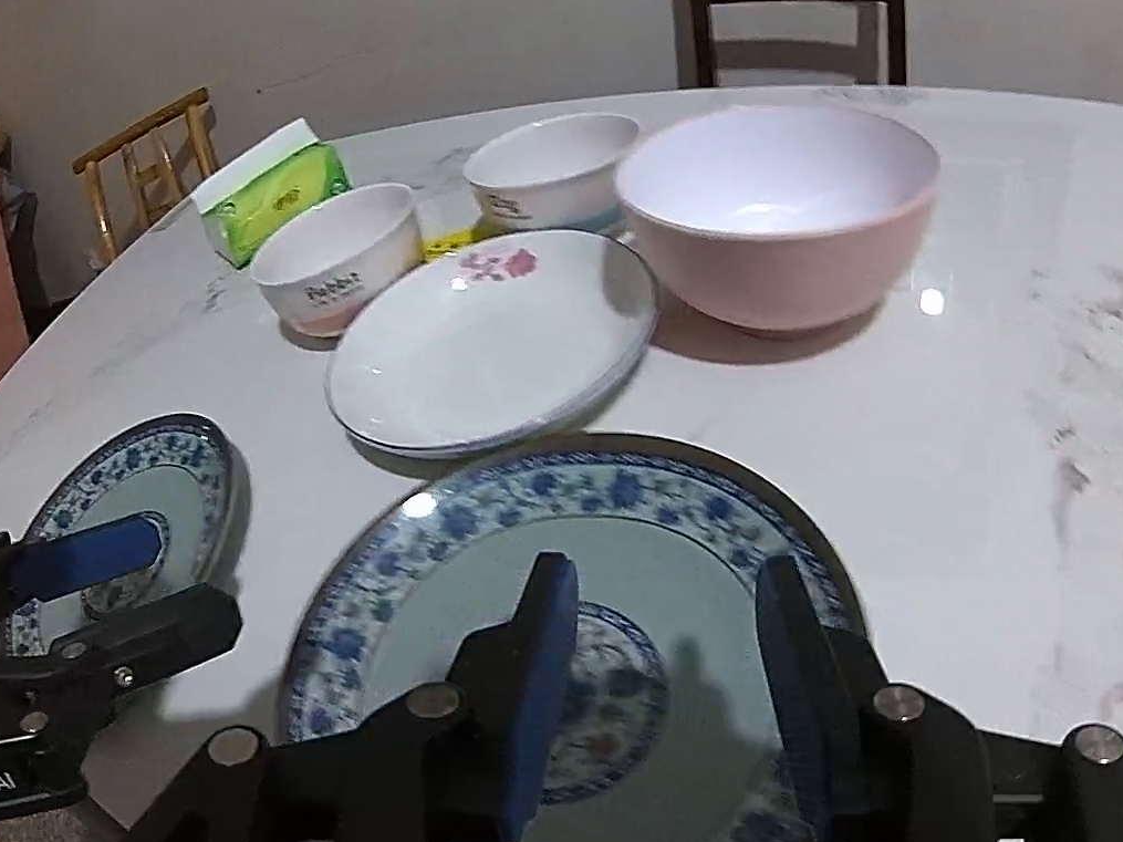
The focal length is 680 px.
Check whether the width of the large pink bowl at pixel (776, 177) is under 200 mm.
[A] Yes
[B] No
A

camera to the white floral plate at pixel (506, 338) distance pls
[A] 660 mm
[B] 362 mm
B

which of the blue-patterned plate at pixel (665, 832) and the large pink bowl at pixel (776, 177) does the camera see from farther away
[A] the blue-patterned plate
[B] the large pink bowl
B

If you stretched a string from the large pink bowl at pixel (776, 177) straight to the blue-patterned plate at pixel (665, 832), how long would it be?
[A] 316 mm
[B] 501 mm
A

